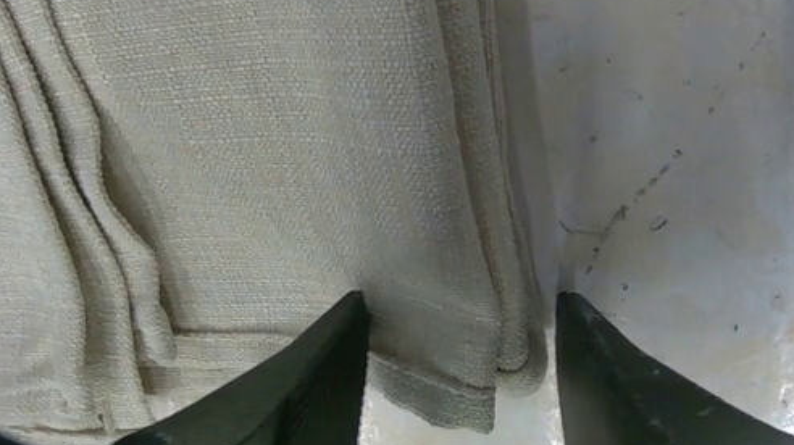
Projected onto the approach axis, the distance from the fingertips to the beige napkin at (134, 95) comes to 2.5 centimetres.
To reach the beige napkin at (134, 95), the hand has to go left.
